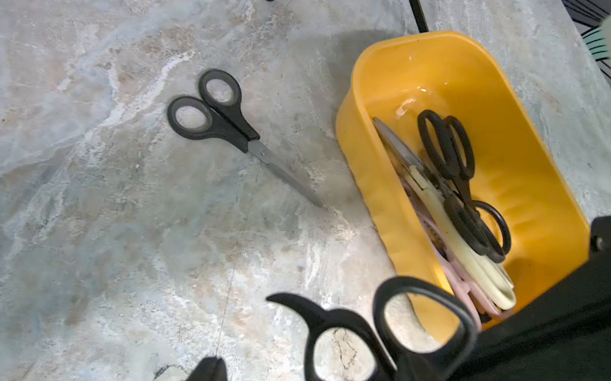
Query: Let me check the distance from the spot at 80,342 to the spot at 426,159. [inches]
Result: They're about 11.7 inches apart.
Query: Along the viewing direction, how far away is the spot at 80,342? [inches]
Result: 7.8 inches, roughly.
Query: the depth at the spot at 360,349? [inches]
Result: 9.7 inches from the camera.
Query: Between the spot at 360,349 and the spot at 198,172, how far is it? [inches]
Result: ~6.8 inches
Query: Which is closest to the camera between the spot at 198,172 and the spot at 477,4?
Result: The nearer one is the spot at 198,172.
